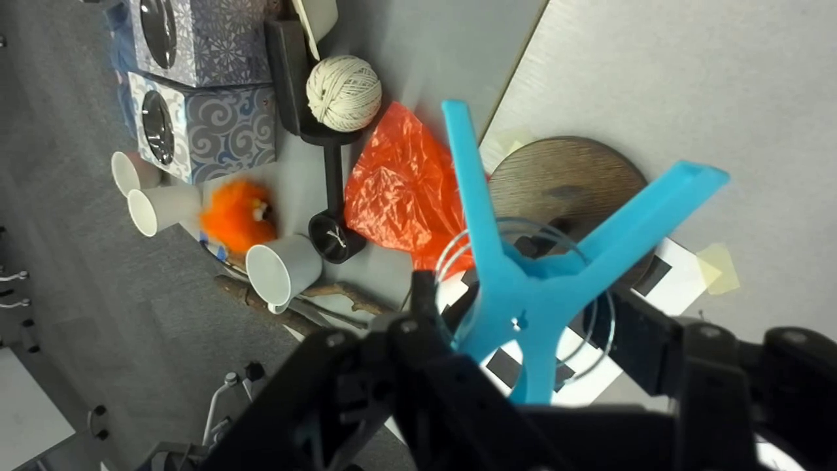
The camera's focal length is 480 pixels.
Check whether the width of the twine ball is under 4 cm. Return a boolean. False
If I drew a straight line from the twine ball at (344, 84) to the black holder at (338, 243), how long would it be (cm)? Roughly is fine. Use a full sentence. The segment joining the twine ball at (344, 84) and the black holder at (338, 243) has a length of 21 cm.
Quick one: depth of the twine ball (cm)? Roughly is fine. Use a full sentence. The picture puts the twine ball at a depth of 50 cm.
